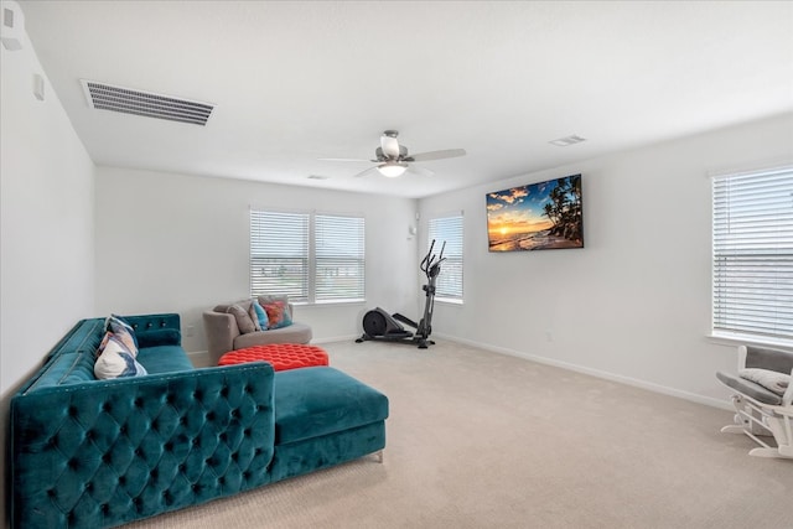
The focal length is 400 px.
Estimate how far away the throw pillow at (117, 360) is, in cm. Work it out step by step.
Endpoints: (93, 371), (147, 371)
True span ≈ 30.0 cm
Apparent span = 147 − 93 = 54 px
Depth = focal length × true span / apparent span = 400 × 30.0 / 54 = 222.2 cm
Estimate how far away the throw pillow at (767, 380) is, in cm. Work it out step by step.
Endpoints: (740, 371), (787, 388)
True span ≈ 35.9 cm
Apparent span = √((787 − 740)² + (388 − 371)²) = 50 px
Depth = focal length × true span / apparent span = 400 × 35.9 / 50 = 287.2 cm
